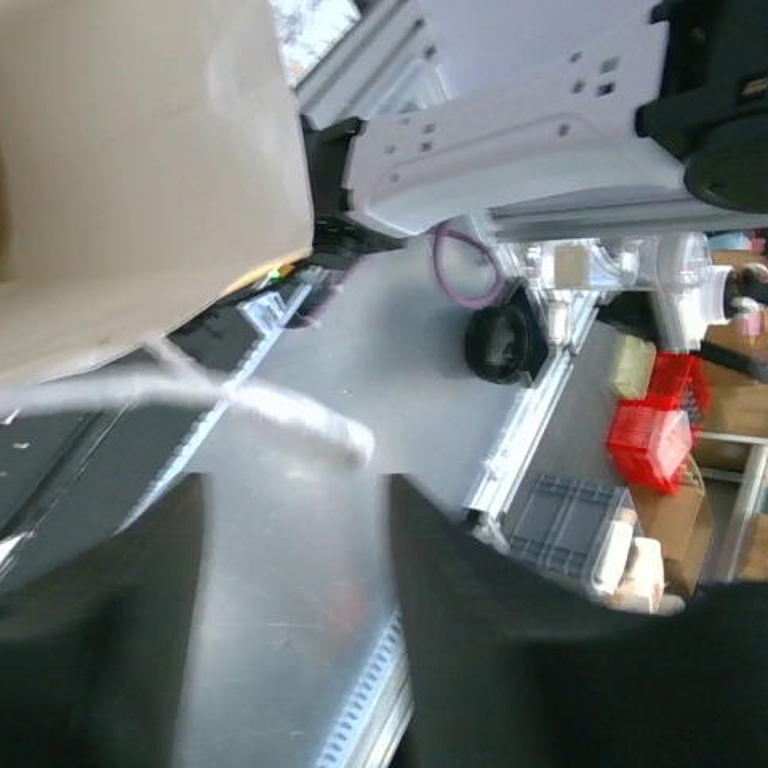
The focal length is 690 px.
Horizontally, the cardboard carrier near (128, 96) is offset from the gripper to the left.
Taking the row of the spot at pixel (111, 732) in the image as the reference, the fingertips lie above it.
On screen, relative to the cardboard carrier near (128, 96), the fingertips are lower.
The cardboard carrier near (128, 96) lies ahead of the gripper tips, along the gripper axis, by 16.7 centimeters.
